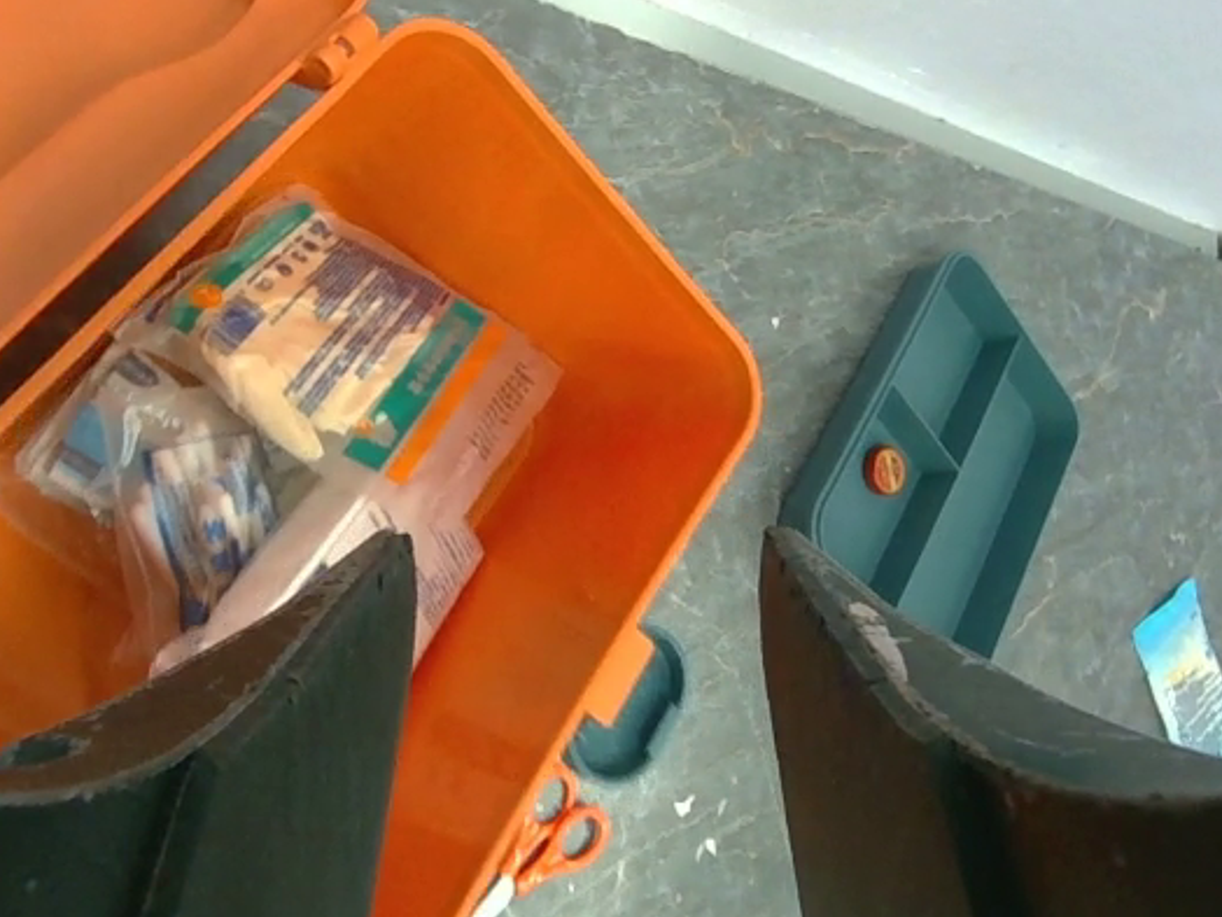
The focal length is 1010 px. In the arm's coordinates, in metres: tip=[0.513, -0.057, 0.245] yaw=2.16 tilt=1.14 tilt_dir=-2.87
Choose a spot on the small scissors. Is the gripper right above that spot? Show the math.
Small scissors: pixel (563, 838)
Going straight down, the gripper lands at: (242, 571)
Offset right in the picture ≈ 0.146 m
Offset up in the picture ≈ -0.106 m
Picture right, in the arm's axes = (cos(yaw), sin(yaw)) = (cos(2.16), sin(2.16)) = (-0.556, 0.831)
Picture up, in the arm's axes = (-sin(yaw), cos(yaw)) = (-0.831, -0.556)
Move = offset right · picture right + offset up · picture up = 0.146 · (-0.556, 0.831) + (-0.106) · (-0.831, -0.556) = (0.007, 0.180) m
Goal = tip + move = (0.513, -0.057) + (0.007, 0.180) = (0.520, 0.123) m
Length of the move = √(0.007² + 0.180²) = 0.180 m
Lined up (within 0.02 m)? 0.180 ≥ 0.02, so no
